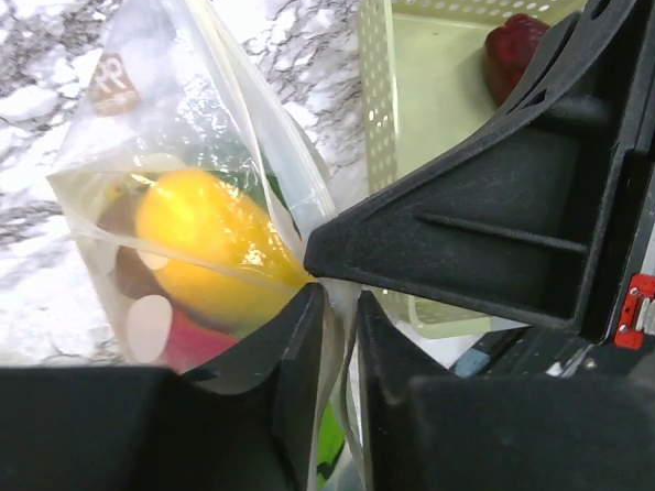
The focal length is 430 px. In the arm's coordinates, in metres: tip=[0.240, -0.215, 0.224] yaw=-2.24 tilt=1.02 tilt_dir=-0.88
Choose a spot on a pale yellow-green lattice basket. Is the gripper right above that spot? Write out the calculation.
Pale yellow-green lattice basket: pixel (424, 26)
Going straight down, the gripper lands at: (336, 300)
Error right in the picture ~ 0.141 m
Error up in the picture ~ 0.252 m
Picture right, in the arm's axes = (cos(yaw), sin(yaw)) = (cos(-2.24), sin(-2.24)) = (-0.620, -0.784)
Picture up, in the arm's axes = (-sin(yaw), cos(yaw)) = (0.784, -0.620)
Move = error right * picture right + error up * picture up = 0.141 * (-0.620, -0.784) + 0.252 * (0.784, -0.620) = (0.110, -0.267) m
Goal = tip + move = (0.240, -0.215) + (0.110, -0.267) = (0.350, -0.482) m
Length of the move = sqrt(0.110**2 + (-0.267)**2) = 0.289 m
Lined up (within 0.02 m)? 0.289 >= 0.02, so no
